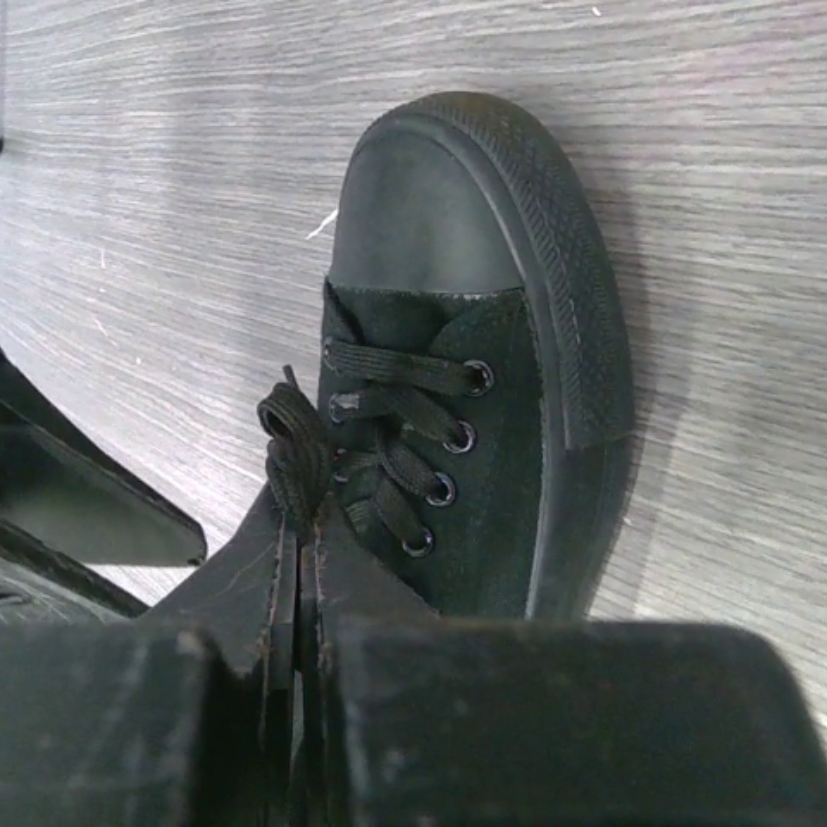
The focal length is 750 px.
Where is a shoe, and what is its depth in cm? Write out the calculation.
Location: (476, 354)
Endpoints: (323, 351), (630, 358)
Apparent span = √((630 − 323)² + (358 − 351)²) = 307 px
Physical span ≈ 8.2 cm
Distance from the camera = focal length × physical span ÷ apparent span = 750 × 8.2 ÷ 307 = 20.0 cm
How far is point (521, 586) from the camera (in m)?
0.19
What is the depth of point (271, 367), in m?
0.31
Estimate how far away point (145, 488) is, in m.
0.21
